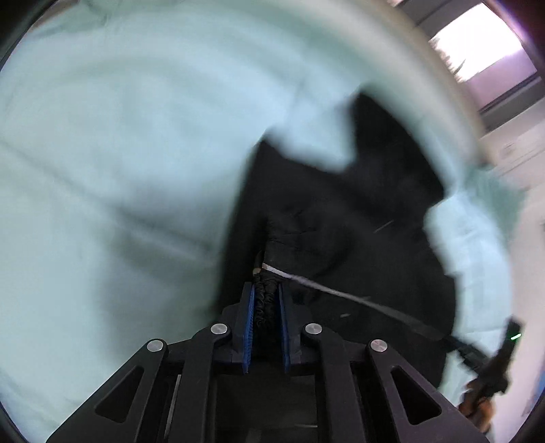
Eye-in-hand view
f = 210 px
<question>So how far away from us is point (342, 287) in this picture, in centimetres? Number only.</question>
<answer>16.5</answer>
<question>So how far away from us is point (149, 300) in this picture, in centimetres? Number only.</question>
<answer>13.6</answer>
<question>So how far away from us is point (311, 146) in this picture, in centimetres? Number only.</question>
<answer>23.7</answer>
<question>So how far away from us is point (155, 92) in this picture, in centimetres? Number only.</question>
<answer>16.1</answer>
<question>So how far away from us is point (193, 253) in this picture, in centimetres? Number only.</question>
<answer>16.1</answer>
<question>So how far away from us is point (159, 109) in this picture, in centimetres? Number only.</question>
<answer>16.2</answer>
